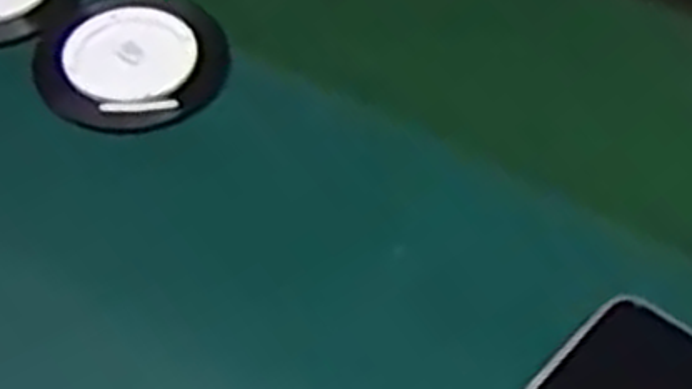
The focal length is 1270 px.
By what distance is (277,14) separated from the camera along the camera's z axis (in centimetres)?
65.4

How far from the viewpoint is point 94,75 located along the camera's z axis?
0.650 m

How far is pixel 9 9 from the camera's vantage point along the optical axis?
68.6 centimetres

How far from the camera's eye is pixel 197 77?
650 millimetres

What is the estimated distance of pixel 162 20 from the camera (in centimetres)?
67.1

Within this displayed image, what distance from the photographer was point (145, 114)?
0.638 m

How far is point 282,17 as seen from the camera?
0.648 m

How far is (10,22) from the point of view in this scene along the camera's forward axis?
680 millimetres

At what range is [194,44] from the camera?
2.193 feet

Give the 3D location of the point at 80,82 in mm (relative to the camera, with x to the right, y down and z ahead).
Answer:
(-138, -58, 650)
